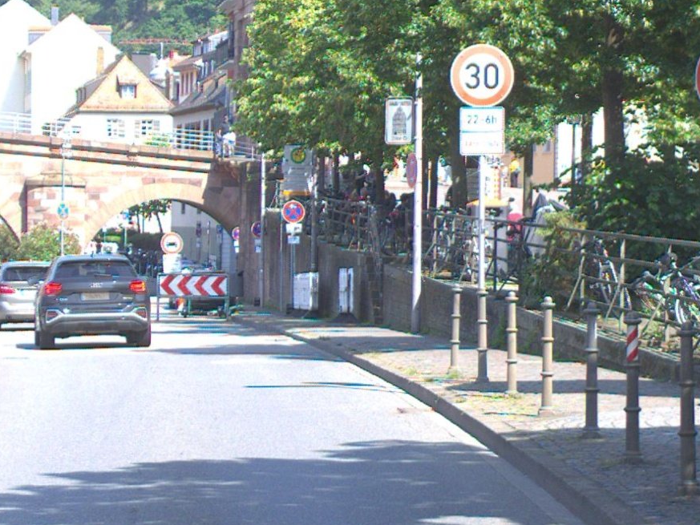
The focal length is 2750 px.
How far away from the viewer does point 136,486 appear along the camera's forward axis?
1646cm

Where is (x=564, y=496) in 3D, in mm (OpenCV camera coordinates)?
(1224, 1330, 15741)

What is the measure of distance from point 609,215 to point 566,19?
365 centimetres

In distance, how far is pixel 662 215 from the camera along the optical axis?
1351 inches

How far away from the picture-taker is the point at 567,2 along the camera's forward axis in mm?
32269

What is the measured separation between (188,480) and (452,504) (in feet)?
7.28

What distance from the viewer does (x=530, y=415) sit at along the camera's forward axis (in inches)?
814

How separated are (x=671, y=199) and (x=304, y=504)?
20176 millimetres

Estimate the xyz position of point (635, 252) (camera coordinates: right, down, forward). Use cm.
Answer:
(357, -12, 3445)

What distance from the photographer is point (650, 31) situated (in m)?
37.6

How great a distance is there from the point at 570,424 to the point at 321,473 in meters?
2.91

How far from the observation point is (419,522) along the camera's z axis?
14.3 meters

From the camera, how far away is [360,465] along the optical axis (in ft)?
59.0

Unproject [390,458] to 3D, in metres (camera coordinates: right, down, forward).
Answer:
(0.26, 1.30, 18.27)

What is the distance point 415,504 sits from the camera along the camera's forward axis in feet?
50.5

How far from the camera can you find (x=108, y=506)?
15327mm
